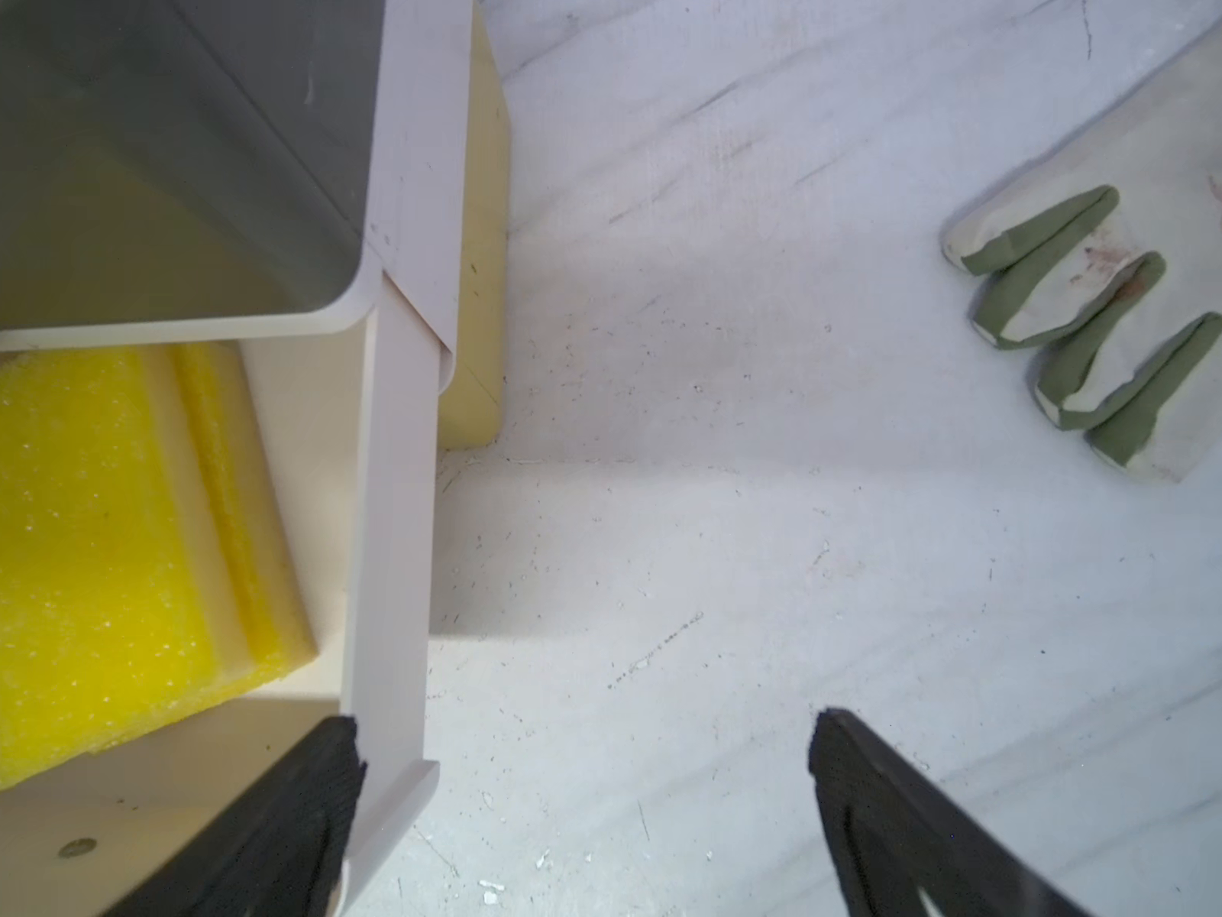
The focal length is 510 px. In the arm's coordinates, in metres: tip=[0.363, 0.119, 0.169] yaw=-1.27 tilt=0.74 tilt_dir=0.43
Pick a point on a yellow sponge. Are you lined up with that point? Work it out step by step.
Yellow sponge: pixel (123, 606)
Spot straight below the gripper: (618, 654)
Offset right in the image ≈ -0.135 m
Offset up in the image ≈ 0.021 m
Image right, in the arm's axes = (cos(yaw), sin(yaw)) = (cos(-1.27), sin(-1.27)) = (0.296, -0.955)
Image up, in the arm's axes = (-sin(yaw), cos(yaw)) = (0.955, 0.296)
Move = offset right * image right + offset up * image up = -0.135 * (0.296, -0.955) + 0.021 * (0.955, 0.296) = (-0.020, 0.135) m
New position = tip + move = (0.363, 0.119) + (-0.020, 0.135) = (0.343, 0.254) m
Length of the move = sqrt((-0.020)^2 + 0.135^2) = 0.136 m
Lined up (within 0.02 m)? 0.136 >= 0.02, so no
